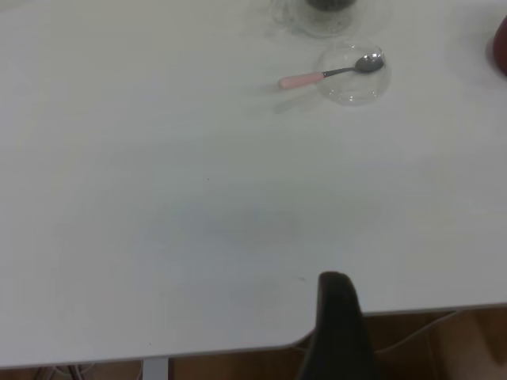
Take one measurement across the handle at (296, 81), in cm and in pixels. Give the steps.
Physical span ≈ 5.4 cm
Edge pixels: (278, 84), (323, 77)
Span in pixels = √((323 - 278)² + (84 - 77)²) = 46 px
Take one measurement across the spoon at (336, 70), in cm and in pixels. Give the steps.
Physical span ≈ 12.6 cm
Edge pixels: (278, 82), (382, 61)
Span in pixels = √((382 - 278)² + (82 - 61)²) = 106 px
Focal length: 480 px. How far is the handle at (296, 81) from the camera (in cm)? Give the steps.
Distance = focal length · physical span / span in pixels = 480 · 5.4 / 46 = 56.3 cm
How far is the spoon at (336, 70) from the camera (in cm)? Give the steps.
Distance = focal length · physical span / span in pixels = 480 · 12.6 / 106 = 57.1 cm
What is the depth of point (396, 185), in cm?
51.1
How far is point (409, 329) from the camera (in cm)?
133.2
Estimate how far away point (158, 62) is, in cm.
58.7
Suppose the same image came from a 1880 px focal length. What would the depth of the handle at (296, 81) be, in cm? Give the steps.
Distance = focal length · physical span / span in pixels = 1880 · 5.4 / 46 = 220.7 cm
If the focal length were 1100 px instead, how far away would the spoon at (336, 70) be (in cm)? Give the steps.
Distance = focal length · physical span / span in pixels = 1100 · 12.6 / 106 = 130.8 cm
